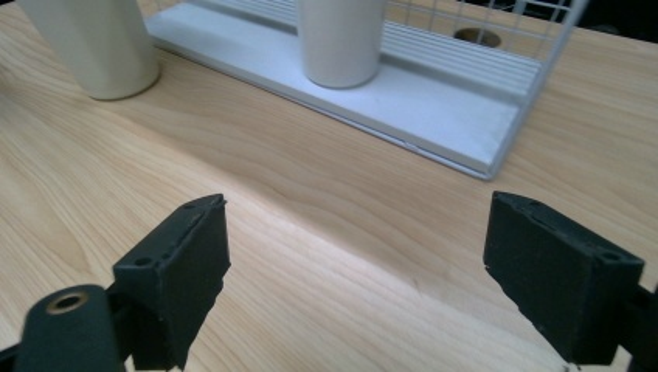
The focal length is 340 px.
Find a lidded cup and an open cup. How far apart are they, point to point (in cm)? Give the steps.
Lidded cup: at (89, 47), depth ≈ 26.2 cm
Open cup: at (342, 39), depth ≈ 24.0 cm
Difference across the image ≈ 19.7 cm
Depth difference = 26.2 − 24.0 = 2.2 cm
Distance = √(difference across the image² + depth difference²) = √(19.7² + 2.2²) = 19.8 cm
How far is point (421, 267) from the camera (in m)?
0.190
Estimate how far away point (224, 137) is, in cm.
26.3
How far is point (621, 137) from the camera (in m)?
0.254
